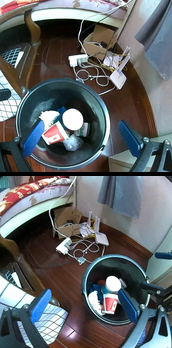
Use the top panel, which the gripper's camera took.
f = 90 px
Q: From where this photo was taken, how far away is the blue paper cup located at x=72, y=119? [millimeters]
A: 278 millimeters
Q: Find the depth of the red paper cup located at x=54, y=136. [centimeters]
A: 24.7 centimeters
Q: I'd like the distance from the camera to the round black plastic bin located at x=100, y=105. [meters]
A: 0.229 meters
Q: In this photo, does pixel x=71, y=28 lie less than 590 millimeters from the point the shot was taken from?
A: No
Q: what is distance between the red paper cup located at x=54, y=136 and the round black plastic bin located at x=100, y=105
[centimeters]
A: 18.4 centimeters
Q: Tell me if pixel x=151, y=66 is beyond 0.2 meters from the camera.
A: Yes
